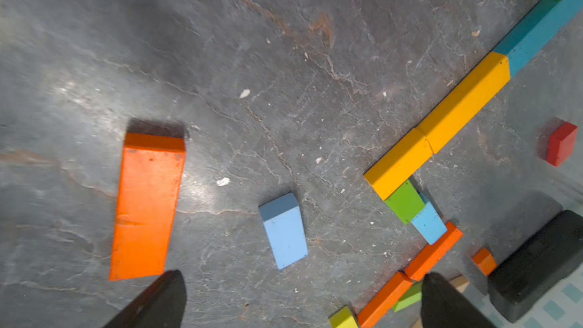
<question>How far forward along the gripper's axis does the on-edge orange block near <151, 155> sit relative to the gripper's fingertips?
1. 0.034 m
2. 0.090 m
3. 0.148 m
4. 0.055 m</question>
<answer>4</answer>
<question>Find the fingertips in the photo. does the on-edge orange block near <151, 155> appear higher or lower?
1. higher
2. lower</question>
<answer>1</answer>
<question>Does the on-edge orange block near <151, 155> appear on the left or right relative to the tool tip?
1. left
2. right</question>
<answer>1</answer>
